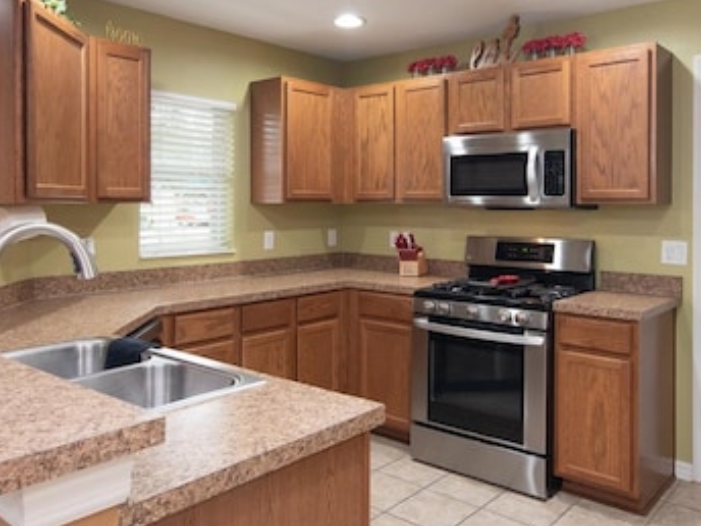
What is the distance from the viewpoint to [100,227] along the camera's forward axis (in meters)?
3.41

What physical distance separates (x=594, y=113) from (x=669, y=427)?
1620 millimetres

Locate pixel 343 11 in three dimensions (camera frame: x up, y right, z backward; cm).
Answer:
(140, -3, -341)

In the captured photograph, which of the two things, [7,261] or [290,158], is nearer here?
[7,261]

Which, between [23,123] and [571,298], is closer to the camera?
[23,123]

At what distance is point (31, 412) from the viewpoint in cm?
93

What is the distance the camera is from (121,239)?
3.51 m

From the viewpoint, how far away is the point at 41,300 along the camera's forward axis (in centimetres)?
315

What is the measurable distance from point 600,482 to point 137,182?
8.49ft

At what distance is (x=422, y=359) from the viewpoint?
348cm

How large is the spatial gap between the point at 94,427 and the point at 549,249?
307cm

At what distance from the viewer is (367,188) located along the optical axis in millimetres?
4150

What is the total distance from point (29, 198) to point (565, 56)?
8.49 feet

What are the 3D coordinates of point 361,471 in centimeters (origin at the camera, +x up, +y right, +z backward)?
(-46, 3, -147)

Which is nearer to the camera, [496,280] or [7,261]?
[7,261]

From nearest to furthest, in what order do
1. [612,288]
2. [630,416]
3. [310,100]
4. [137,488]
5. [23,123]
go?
1. [137,488]
2. [23,123]
3. [630,416]
4. [612,288]
5. [310,100]

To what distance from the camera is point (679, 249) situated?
3.14 meters

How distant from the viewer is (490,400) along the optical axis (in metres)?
3.24

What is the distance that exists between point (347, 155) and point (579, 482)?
7.81ft

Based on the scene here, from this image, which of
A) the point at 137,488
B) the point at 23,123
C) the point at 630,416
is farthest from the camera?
the point at 630,416

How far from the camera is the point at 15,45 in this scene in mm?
2279

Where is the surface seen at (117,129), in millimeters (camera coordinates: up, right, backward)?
(633, -1086, -2983)

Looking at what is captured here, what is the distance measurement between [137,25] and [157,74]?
0.92 ft
